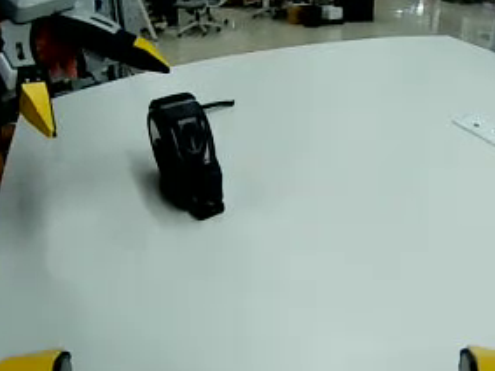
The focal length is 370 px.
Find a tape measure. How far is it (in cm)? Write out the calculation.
Position in the image: (186, 151)
Opposite edges: (181, 207), (190, 95)
Span in the image = √((190 - 181)² + (207 - 95)²) = 112 px
True span ≈ 9.6 cm
Distance = focal length × true span / span in the image = 370 × 9.6 / 112 = 31.7 cm
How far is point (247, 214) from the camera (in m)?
0.312
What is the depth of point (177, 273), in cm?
25.7
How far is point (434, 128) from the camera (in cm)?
44.9
